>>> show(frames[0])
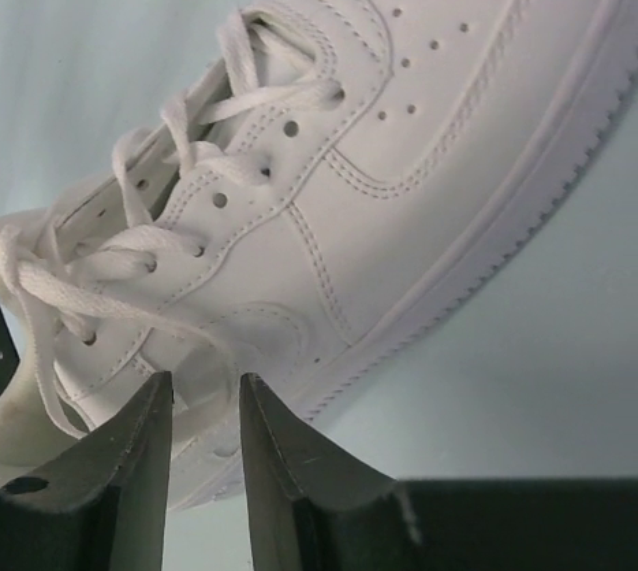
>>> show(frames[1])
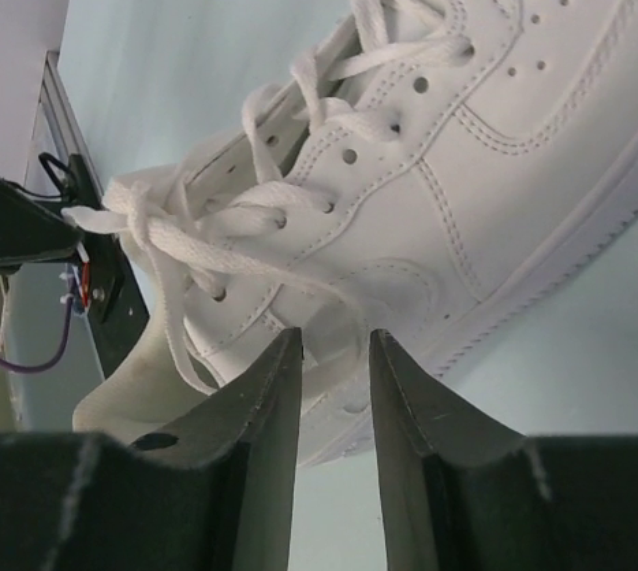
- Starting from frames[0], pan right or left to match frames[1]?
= left
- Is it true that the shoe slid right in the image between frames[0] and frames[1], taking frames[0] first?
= yes
